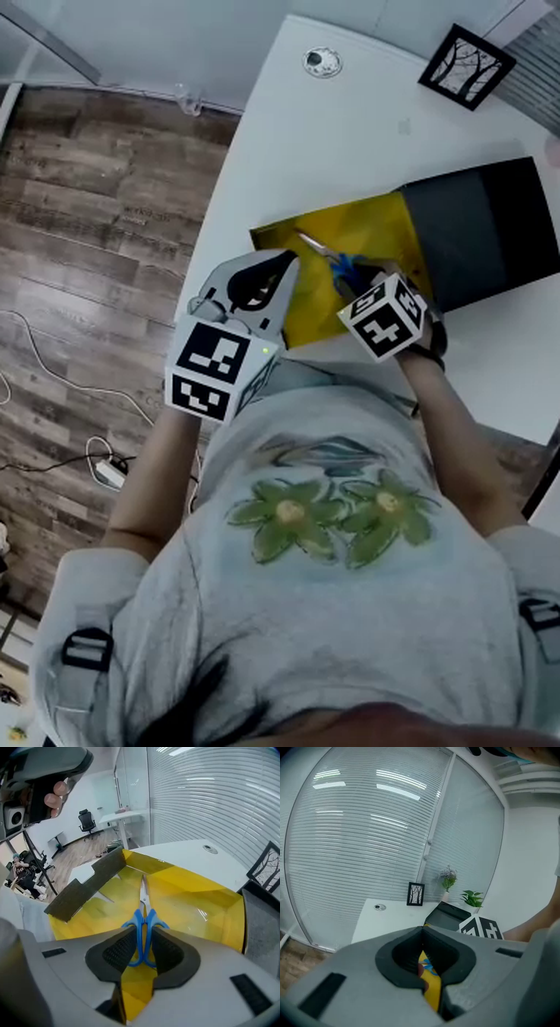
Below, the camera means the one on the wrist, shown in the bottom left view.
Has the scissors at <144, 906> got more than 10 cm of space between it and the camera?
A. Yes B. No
A. Yes
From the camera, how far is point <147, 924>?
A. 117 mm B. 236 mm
A. 117 mm
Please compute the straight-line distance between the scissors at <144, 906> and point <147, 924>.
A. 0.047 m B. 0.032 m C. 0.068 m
B. 0.032 m
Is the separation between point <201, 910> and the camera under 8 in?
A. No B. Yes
B. Yes
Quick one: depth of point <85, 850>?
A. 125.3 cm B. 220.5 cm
B. 220.5 cm
